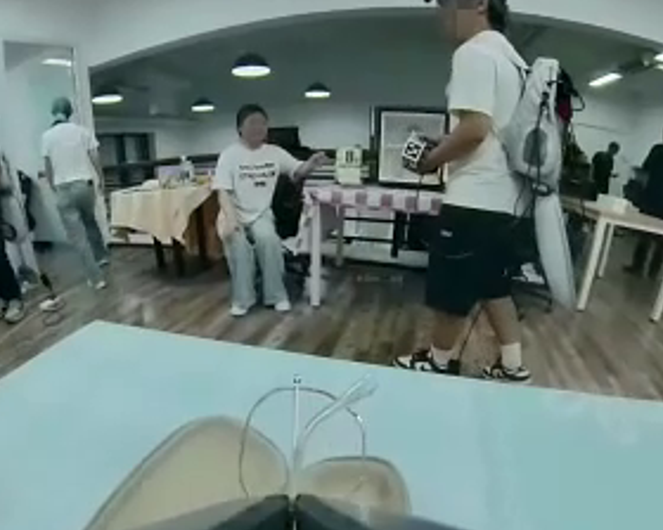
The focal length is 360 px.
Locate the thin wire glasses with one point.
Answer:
(290, 429)

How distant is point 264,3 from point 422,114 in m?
1.779

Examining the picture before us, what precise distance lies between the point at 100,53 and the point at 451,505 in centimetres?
464.2

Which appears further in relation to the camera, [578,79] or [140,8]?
[578,79]

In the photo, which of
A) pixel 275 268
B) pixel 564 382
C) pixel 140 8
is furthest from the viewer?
pixel 140 8

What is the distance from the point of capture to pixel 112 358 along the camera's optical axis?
1.181ft

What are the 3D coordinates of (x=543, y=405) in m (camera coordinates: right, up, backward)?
(0.215, -0.132, -0.316)

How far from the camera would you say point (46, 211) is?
346.0 centimetres

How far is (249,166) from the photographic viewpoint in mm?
2021

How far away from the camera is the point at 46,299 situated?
7.676 feet

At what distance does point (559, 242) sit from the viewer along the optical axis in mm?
1095

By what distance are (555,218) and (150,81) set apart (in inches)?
226.39

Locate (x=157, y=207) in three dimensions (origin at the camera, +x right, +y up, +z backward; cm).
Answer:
(-121.1, 43.9, -236.3)

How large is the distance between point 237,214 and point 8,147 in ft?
8.844

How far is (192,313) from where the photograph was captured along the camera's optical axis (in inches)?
84.68

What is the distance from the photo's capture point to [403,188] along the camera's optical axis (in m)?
2.274

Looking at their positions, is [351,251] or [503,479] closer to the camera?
[503,479]

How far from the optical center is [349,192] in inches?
78.35
